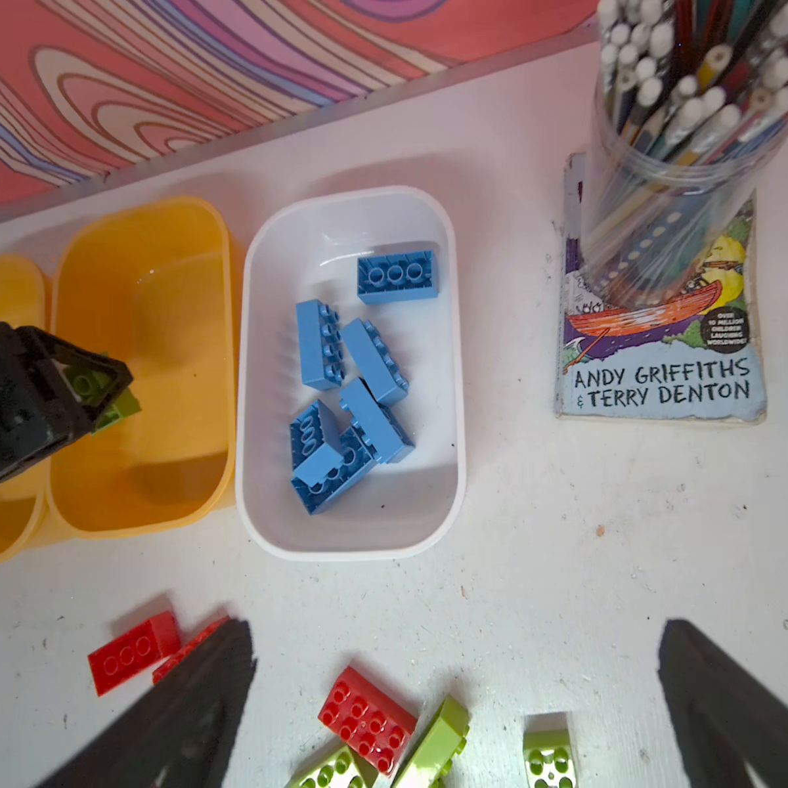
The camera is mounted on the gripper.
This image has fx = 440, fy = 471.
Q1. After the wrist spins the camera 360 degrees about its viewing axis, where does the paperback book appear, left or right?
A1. Right.

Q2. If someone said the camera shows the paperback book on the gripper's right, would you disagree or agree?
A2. Agree.

